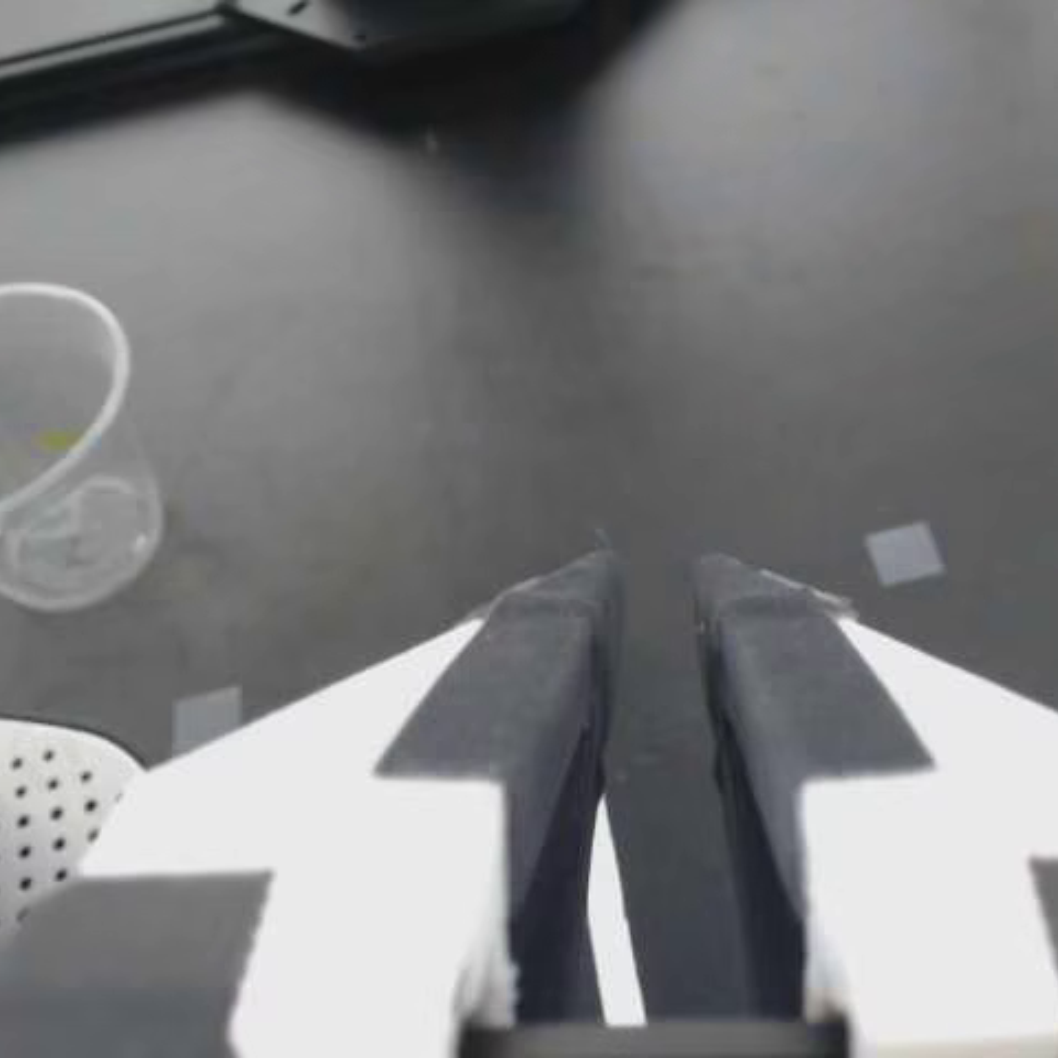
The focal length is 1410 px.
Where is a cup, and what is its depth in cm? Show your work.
Position in the image: (1, 441)
Edges: (44, 285), (44, 609)
Apparent size = 609 - 285 = 324 px
True size ≈ 9.8 cm
Depth = focal length * true size / apparent size = 1410 * 9.8 / 324 = 42.6 cm
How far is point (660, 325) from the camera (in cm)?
46.8
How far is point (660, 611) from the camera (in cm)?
40.6
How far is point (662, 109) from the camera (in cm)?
52.8
